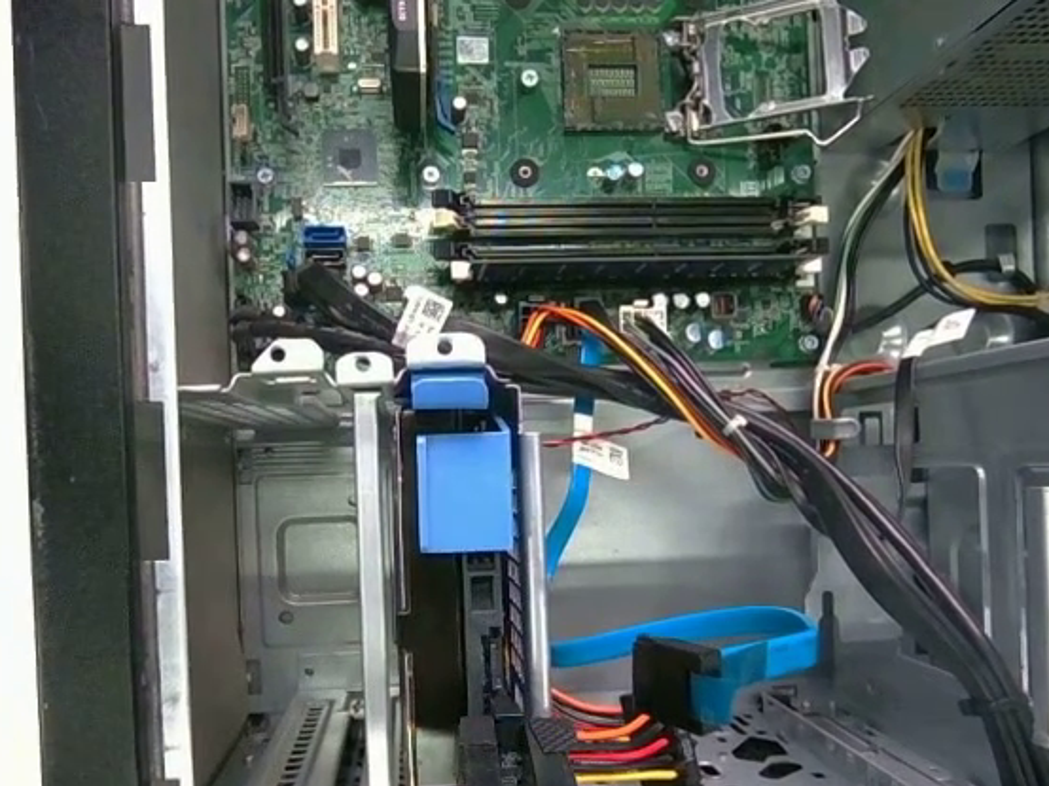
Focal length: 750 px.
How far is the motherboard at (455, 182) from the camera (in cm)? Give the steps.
True span ≈ 24.3 cm
Edge pixels: (230, 182), (813, 182)
Apparent span = 813 − 230 = 583 px
Depth = focal length × true span / apparent span = 750 × 24.3 / 583 = 31.3 cm
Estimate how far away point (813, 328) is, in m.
0.317
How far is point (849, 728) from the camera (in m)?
0.301
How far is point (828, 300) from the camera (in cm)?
32.4
